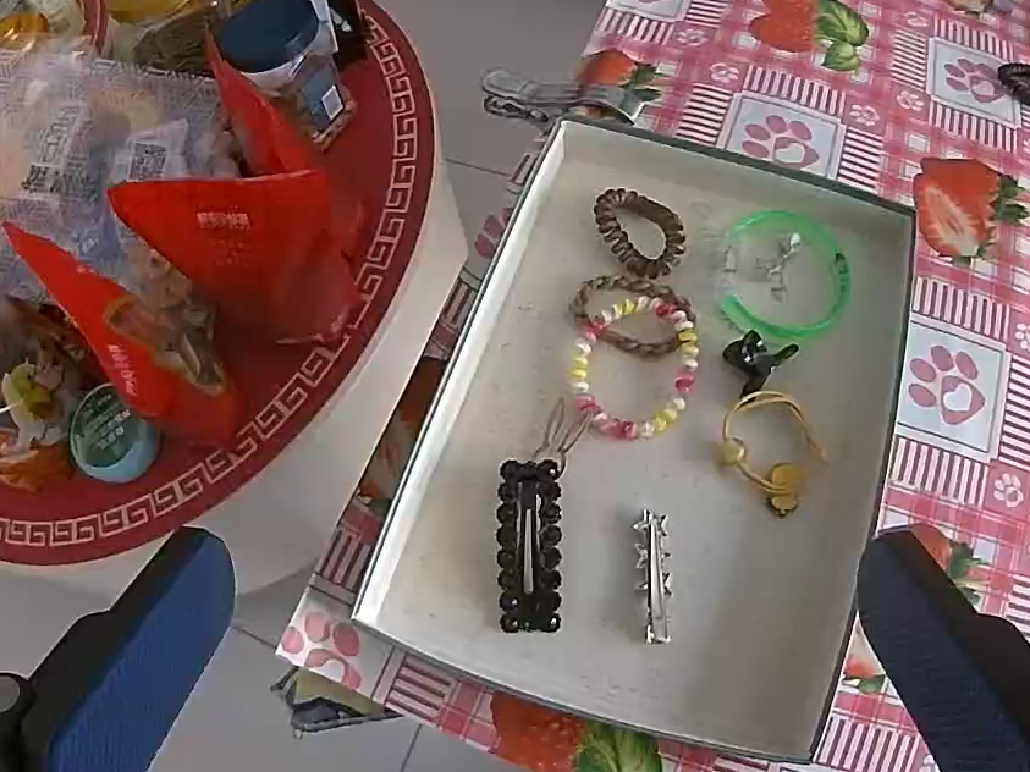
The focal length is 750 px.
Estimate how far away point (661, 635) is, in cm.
31.7
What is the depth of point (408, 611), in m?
0.333
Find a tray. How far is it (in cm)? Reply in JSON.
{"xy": [764, 589], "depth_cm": 32.7}
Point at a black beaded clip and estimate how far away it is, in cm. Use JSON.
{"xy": [533, 484], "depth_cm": 34.4}
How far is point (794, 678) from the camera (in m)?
0.306
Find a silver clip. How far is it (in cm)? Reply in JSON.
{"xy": [655, 561], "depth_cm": 33.2}
